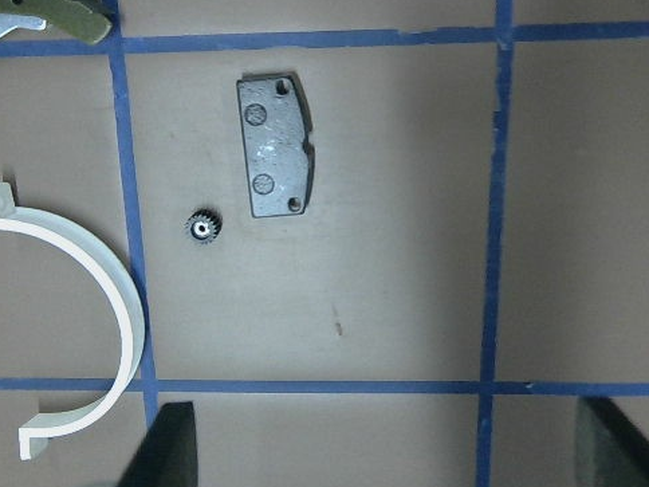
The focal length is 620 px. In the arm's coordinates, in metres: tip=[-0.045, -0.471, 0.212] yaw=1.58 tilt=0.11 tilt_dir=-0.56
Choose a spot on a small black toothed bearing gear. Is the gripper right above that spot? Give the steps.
Small black toothed bearing gear: at (203, 226)
Spot straight below the gripper: (376, 197)
Offset right in the picture ≈ -0.115 m
Offset up in the picture ≈ -0.016 m
Picture right, in the arm's axes = (cos(yaw), sin(yaw)) = (cos(1.58), sin(1.58)) = (-0.009, 1.000)
Picture up, in the arm's axes = (-sin(yaw), cos(yaw)) = (-1.000, -0.009)
Move = offset right × picture right + offset up × picture up = -0.115 × (-0.009, 1.000) + (-0.016) × (-1.000, -0.009) = (0.017, -0.115) m
New position = tip + move = (-0.045, -0.471) + (0.017, -0.115) = (-0.028, -0.586) m
Distance to move = √(0.017² + (-0.115)²) = 0.116 m
Lined up (within 0.02 m)? 0.116 ≥ 0.02, so no
